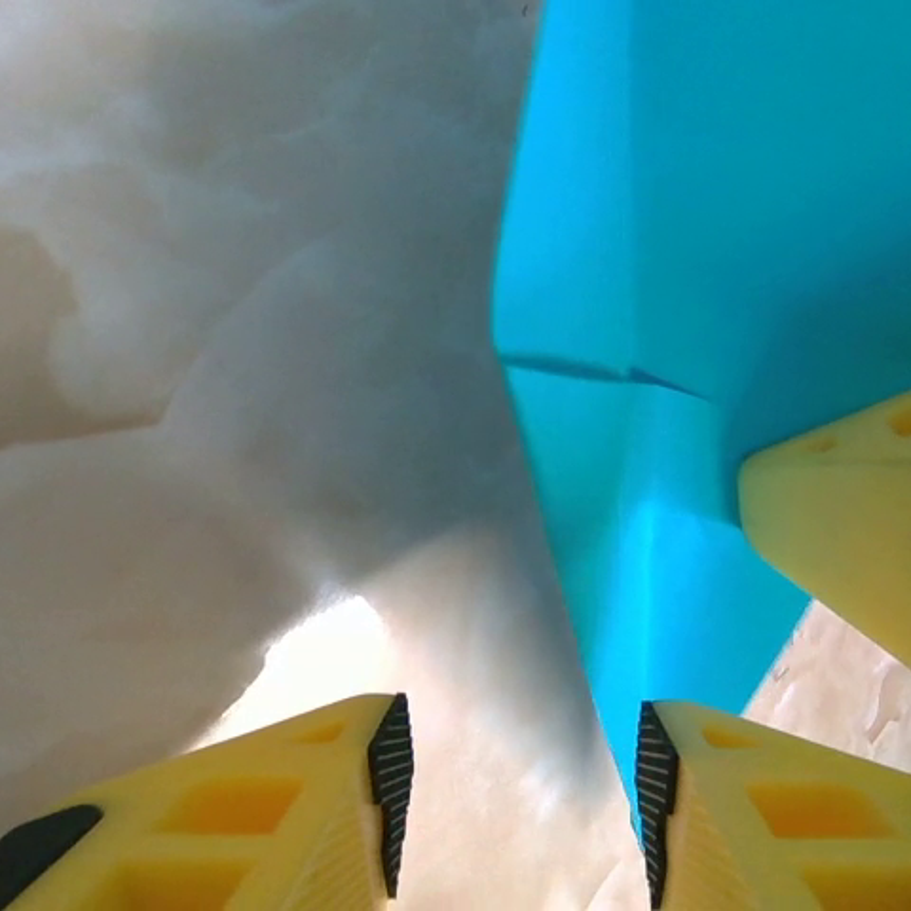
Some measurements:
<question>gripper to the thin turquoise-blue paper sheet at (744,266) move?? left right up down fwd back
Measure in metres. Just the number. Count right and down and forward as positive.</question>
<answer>0.029, -0.052, 0.032</answer>
